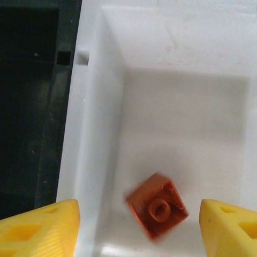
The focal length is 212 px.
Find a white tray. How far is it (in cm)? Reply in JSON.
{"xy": [181, 107], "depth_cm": 16.7}
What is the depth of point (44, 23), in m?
0.114
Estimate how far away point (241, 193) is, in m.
0.159
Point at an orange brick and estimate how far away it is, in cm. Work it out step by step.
Position in the image: (156, 211)
Endpoints: (143, 183), (172, 227)
Span in the image = sqrt((172 - 143)^2 + (227 - 183)^2) = 53 px
Real span ≈ 3.8 cm
Distance from the camera = focal length * real span / span in the image = 212 * 3.8 / 53 = 15.2 cm
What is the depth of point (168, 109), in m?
0.168
